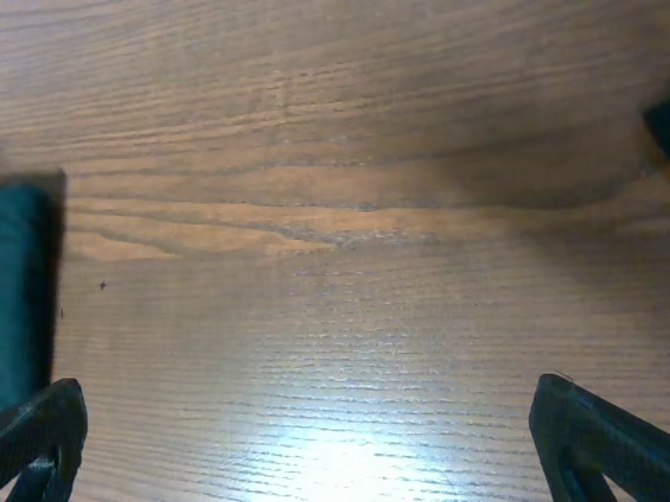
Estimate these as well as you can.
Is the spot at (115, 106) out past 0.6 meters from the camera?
nope
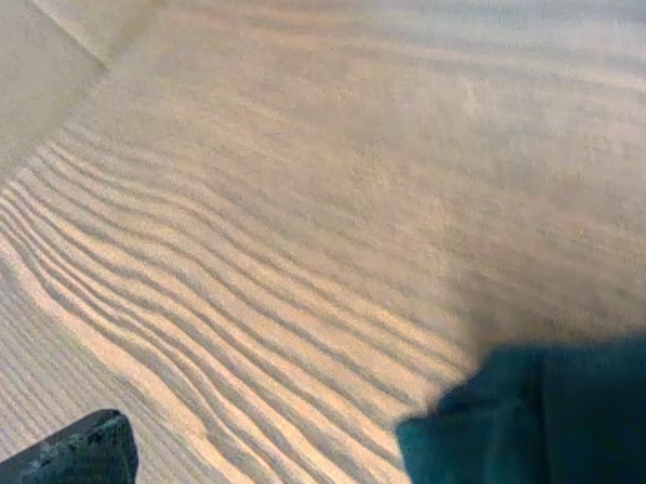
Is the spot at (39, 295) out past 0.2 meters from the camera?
yep
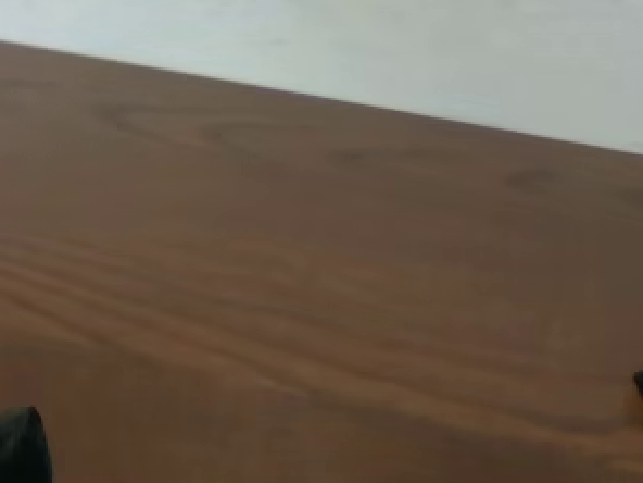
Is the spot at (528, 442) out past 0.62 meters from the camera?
nope
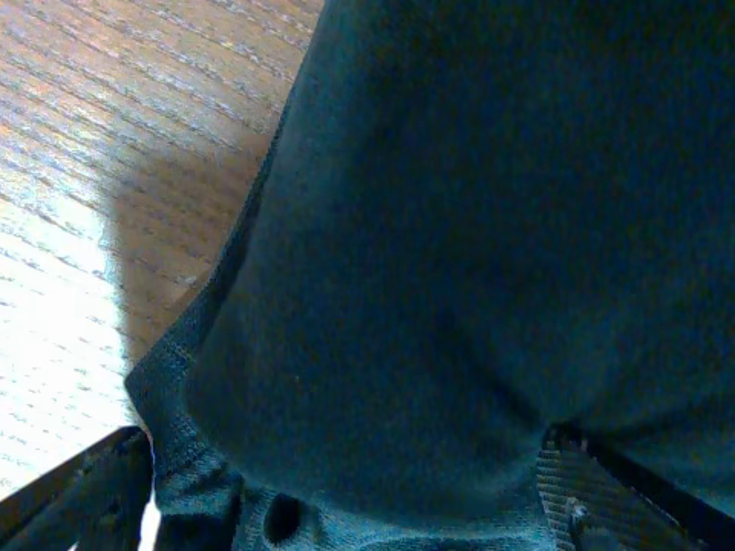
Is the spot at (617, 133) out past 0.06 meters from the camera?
yep
